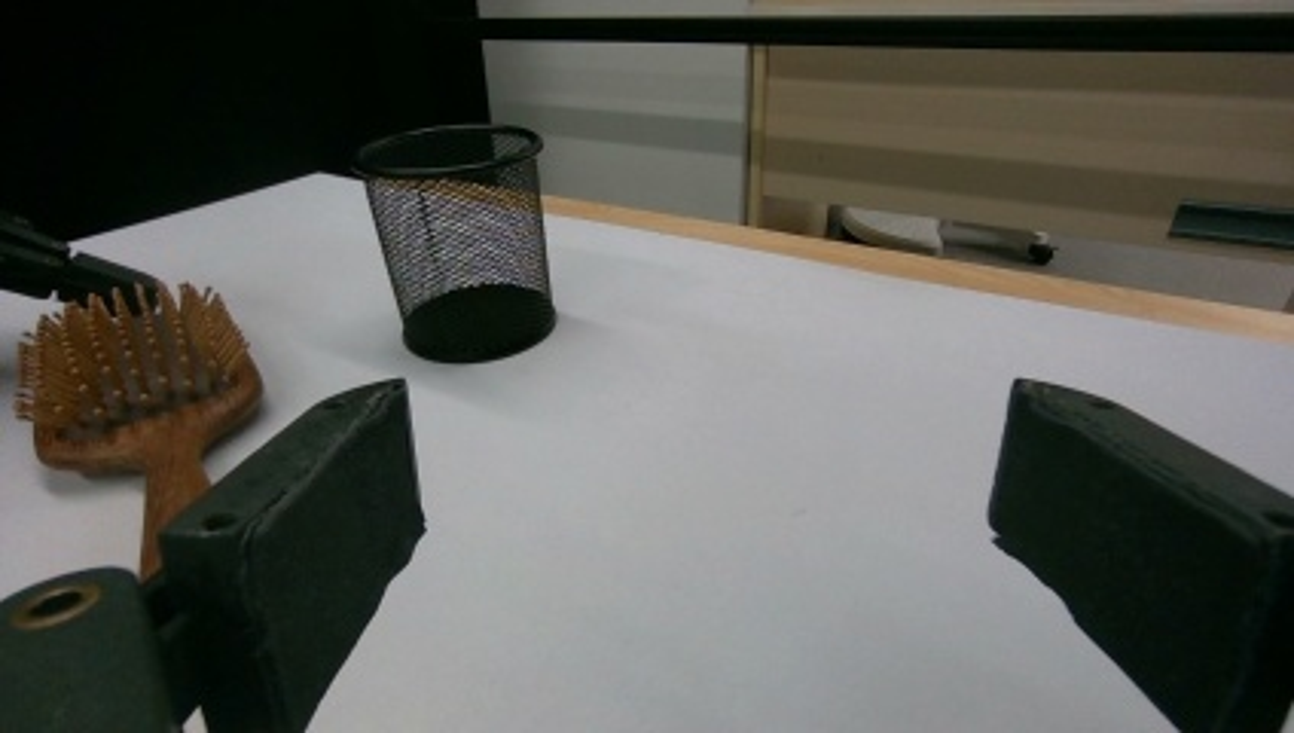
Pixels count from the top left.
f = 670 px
[request] Which way, right or left, would the wooden hairbrush travel in the picture if someone kicked it straight away from the cup?
[reply] left
[request] If the cup rolls and bumps the wooden hairbrush, does the wooden hairbrush get pushed left or right as the camera sees it?
[reply] left
[request] If you index the photo as a matrix with rows counted from the top, does the cup sit in an earlier row than the wooden hairbrush?
[reply] yes
